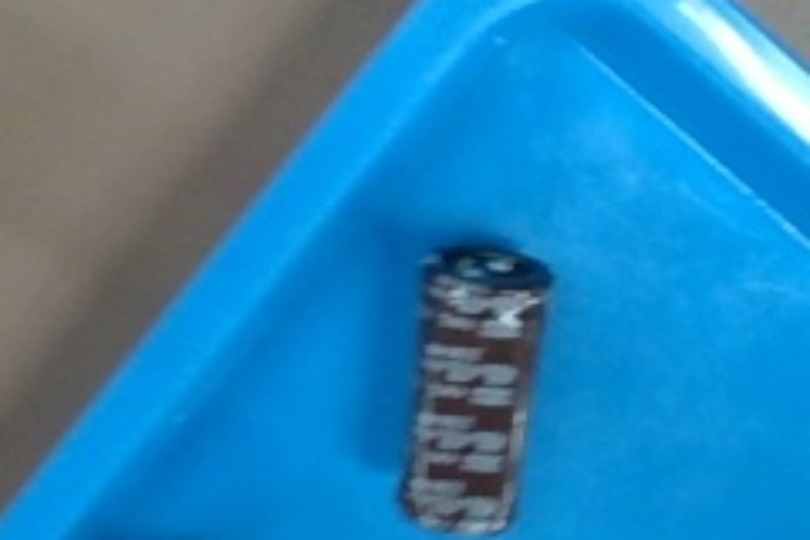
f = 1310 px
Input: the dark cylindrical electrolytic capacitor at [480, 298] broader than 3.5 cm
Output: No
